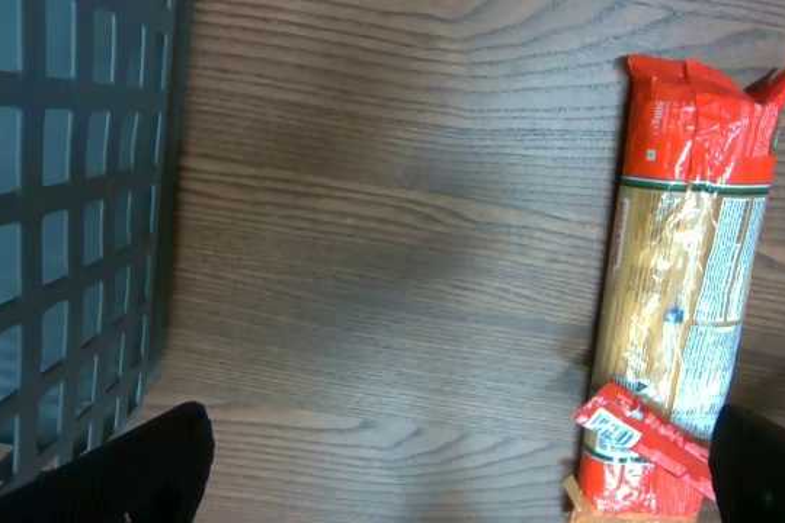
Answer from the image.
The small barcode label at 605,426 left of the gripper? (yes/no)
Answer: No
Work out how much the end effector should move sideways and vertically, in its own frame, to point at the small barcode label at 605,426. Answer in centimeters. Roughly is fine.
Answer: Right 10 centimeters, down 15 centimeters
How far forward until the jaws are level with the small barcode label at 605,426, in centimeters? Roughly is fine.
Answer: ~15 centimeters
